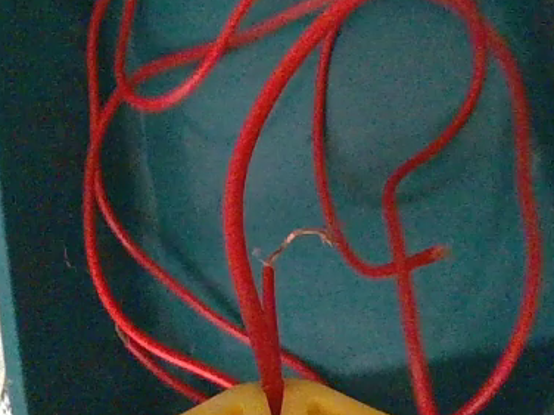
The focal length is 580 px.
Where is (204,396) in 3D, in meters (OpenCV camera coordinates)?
(-0.024, 0.063, 0.193)

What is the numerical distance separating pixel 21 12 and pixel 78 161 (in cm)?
5.1

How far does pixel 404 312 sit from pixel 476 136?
2.38 inches

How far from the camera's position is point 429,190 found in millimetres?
186

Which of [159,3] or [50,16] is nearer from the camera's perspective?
[50,16]

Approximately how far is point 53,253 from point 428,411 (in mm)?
122

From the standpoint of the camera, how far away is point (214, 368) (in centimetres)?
19.7

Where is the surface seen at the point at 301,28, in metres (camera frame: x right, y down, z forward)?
(0.009, -0.063, 0.202)

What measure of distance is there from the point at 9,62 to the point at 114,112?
0.150 ft

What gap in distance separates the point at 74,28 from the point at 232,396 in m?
0.164

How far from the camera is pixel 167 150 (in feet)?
0.698

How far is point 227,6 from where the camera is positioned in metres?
0.211

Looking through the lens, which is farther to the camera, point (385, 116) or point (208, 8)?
point (208, 8)

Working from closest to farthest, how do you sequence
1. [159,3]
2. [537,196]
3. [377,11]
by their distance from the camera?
[537,196], [377,11], [159,3]

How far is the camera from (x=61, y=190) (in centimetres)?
18.0

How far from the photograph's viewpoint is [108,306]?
182 mm

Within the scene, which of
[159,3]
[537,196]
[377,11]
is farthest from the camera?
[159,3]

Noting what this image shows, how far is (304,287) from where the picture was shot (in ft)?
0.639

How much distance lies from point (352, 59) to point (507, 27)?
0.050 metres

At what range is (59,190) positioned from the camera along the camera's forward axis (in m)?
0.179

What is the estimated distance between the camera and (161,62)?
0.216 metres

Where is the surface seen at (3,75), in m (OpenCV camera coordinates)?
(-0.081, -0.039, 0.168)

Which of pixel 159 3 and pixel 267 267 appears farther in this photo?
pixel 159 3
